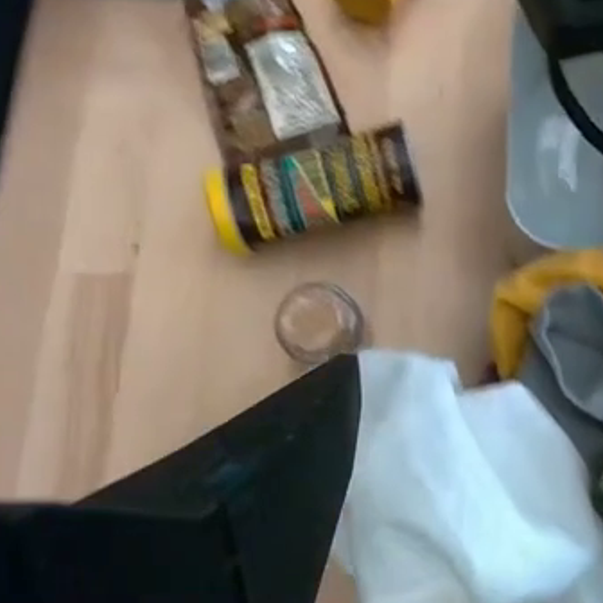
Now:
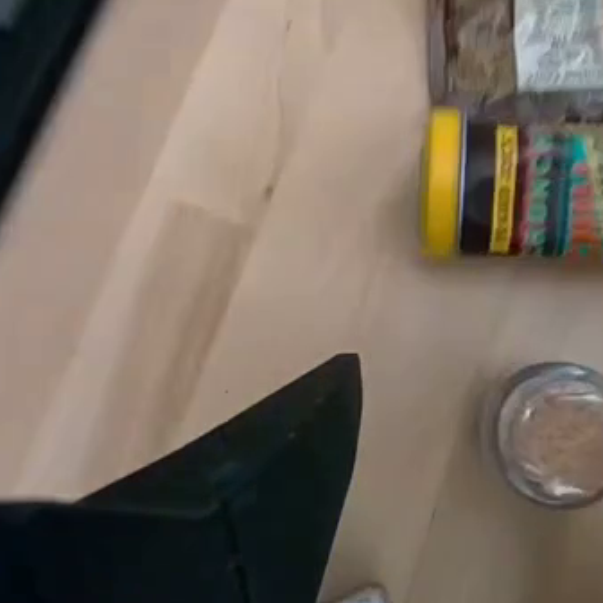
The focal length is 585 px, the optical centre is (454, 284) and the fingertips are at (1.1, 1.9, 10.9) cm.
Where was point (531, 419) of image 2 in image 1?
[292, 320]
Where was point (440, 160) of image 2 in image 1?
[215, 196]
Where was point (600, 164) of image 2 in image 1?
[305, 170]
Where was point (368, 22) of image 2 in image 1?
[174, 124]
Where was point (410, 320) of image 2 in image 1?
[242, 299]
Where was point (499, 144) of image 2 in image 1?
[244, 176]
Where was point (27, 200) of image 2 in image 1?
out of view
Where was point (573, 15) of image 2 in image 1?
[298, 83]
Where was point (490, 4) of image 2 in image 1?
[245, 91]
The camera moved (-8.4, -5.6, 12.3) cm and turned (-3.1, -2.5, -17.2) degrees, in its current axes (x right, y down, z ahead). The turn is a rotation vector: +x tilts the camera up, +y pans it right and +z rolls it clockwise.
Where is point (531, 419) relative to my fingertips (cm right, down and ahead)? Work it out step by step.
Match in image 1: (292, 320)
Lens distortion: small
With the camera's turn undone = (292, 320) rotated by (3.1, 2.5, 17.2) degrees = (320, 243)
Parallax in x = 320 - 531 = -211 px
Pixels from centre = 320 - 454 = -134 px
Depth = (focal length × move right - pixels from centre × move ahead) / parallax = (585 × (-8.4) - (-134) × 12.3) / (-211) = (-4914 - (-1648.2)) / (-211) = -3265.8 / (-211) = 15.5 cm
Right of the camera = (x - centre x) × depth / focal length = (531 - 454) × 15.5 / 585 = 2.0 cm
Down from the camera = (y - centre y) × depth / focal length = (419 - 284) × 15.5 / 585 = 3.6 cm
Offset = (right, down, depth) - fingertips = (2.0, 3.6, 15.5) - (1.1, 1.9, 10.9) = (0.9, 1.7, 4.6) cm
Between the fingers? no
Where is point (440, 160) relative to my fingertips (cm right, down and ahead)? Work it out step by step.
Match in image 1: (215, 196)
Lens distortion: small
With the camera's turn undone = (215, 196) rotated by (3.1, 2.5, 17.2) degrees = (282, 102)
Parallax in x = 282 - 440 = -158 px
Pixels from centre = 282 - 454 = -172 px
Depth = (focal length × move right - pixels from centre × move ahead) / parallax = (585 × (-8.4) - (-172) × 12.3) / (-158) = (-4914 - (-2115.6)) / (-158) = -2798.4 / (-158) = 17.7 cm
Right of the camera = (x - centre x) × depth / focal length = (440 - 454) × 17.7 / 585 = -0.4 cm
Down from the camera = (y - centre y) × depth / focal length = (160 - 284) × 17.7 / 585 = -3.8 cm
Offset = (right, down, depth) - fingertips = (-0.4, -3.8, 17.7) - (1.1, 1.9, 10.9) = (-1.5, -5.7, 6.8) cm
Between the fingers? no
